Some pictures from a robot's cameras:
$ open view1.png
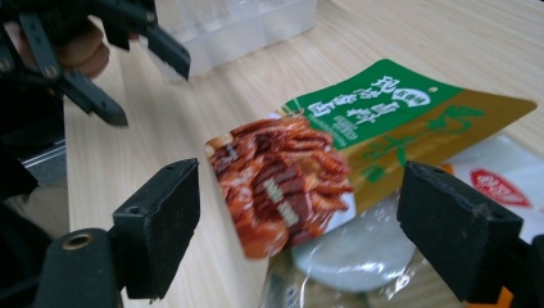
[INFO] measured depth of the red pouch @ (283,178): 209 millimetres.
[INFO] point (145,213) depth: 64 millimetres.
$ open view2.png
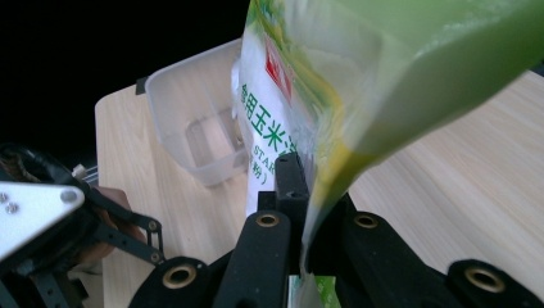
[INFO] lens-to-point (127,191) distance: 364 millimetres.
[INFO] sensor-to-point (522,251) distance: 253 millimetres.
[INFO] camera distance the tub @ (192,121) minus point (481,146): 92 millimetres.
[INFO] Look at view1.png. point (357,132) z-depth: 232 millimetres.
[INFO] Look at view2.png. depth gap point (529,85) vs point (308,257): 292 millimetres.
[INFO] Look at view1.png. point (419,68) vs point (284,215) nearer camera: Point (284,215).
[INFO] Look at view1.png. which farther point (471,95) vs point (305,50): Point (305,50).
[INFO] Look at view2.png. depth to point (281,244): 62 millimetres.
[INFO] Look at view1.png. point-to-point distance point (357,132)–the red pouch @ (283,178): 76 millimetres.
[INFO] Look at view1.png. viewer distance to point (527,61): 300 millimetres.
